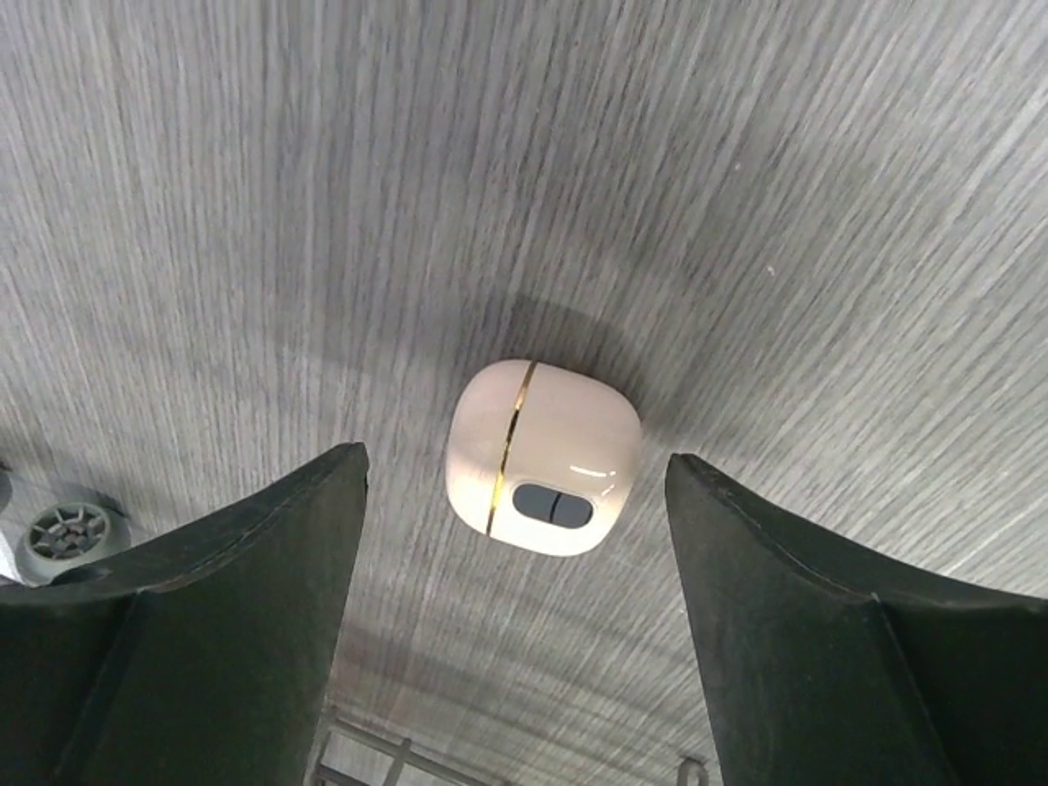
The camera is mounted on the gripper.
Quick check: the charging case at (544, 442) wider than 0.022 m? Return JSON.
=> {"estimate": true}
